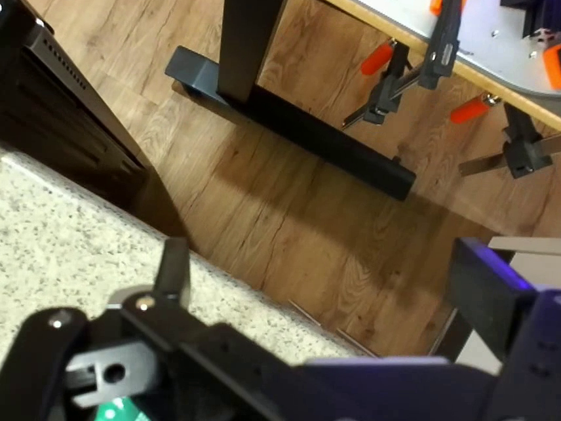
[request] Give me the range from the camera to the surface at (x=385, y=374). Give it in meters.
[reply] 0.10 m.
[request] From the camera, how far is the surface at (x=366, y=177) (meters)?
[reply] 1.26 m.
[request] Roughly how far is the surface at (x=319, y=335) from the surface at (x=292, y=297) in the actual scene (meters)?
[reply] 0.91 m.
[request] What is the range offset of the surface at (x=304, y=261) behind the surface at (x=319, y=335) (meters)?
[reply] 0.91 m.
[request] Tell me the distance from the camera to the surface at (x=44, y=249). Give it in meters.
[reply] 0.36 m.
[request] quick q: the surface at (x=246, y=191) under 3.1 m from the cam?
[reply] Yes.
